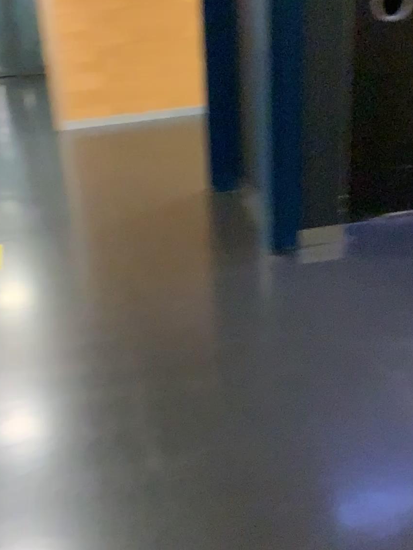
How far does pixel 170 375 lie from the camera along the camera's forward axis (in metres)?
2.80

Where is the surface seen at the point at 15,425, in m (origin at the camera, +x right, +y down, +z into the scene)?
(-0.65, 0.51, 2.54)

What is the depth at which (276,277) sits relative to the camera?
3.54 m

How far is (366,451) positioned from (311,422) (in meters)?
0.21

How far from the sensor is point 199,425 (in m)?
2.50

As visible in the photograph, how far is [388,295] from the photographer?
3.31m

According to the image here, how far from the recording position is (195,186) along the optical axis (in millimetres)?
4849

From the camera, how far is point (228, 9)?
4093 millimetres

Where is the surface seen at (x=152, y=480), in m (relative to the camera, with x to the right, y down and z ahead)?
(-0.16, 0.61, 2.26)

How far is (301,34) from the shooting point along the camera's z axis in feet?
11.8

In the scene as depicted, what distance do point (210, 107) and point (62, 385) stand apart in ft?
7.59

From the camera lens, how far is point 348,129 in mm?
3990

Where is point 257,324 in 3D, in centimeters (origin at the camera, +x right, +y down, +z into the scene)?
(21, 20, 313)

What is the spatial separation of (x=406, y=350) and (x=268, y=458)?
83cm

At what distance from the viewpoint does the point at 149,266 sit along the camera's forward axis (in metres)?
3.74
